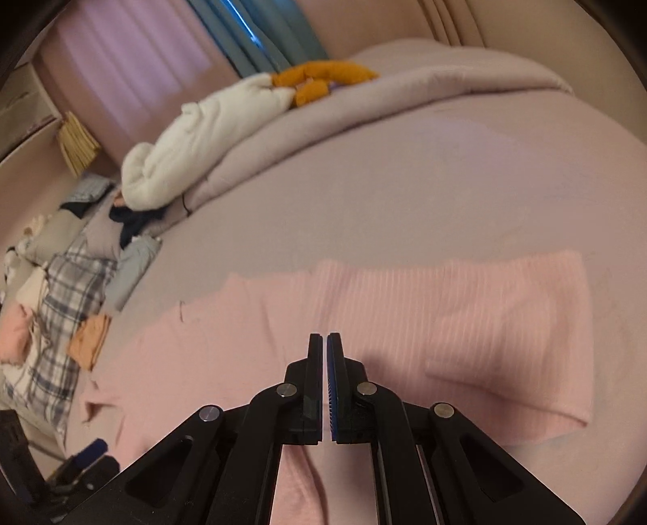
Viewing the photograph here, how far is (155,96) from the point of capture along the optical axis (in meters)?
0.895

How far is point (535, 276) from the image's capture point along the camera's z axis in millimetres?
146

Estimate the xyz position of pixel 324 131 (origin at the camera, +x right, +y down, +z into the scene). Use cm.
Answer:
(0.3, -30.9, 46.2)

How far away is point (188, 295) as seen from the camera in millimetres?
359

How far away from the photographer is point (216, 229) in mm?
460

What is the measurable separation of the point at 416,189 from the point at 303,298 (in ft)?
0.595

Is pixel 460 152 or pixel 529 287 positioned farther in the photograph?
pixel 460 152

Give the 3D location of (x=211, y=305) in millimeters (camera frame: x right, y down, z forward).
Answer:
(-146, 37, 306)

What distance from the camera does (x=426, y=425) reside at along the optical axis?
0.062 metres

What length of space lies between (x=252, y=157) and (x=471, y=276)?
1.707ft

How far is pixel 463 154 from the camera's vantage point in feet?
0.877

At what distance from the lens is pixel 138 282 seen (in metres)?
0.544

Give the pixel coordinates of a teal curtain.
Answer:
(259, 36)

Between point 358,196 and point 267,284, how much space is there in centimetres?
16.0

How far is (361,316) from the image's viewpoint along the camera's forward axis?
0.204 m

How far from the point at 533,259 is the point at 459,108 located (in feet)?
1.252

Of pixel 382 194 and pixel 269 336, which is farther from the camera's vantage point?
pixel 382 194

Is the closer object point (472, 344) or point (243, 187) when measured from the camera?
point (472, 344)
